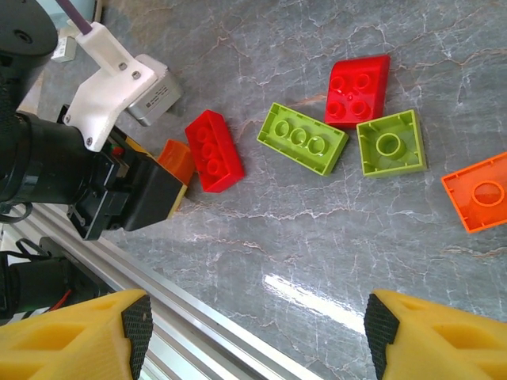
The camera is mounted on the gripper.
**Question:** Pushing the orange container seen at 476,188 from its right side in the image, would it travel toward the edge or the middle of the photo?
**Answer:** The middle

**Question:** If this image were projected onto a see-through screen, is the orange container seen at 476,188 on the right or left for viewers behind the screen?
**Answer:** Left

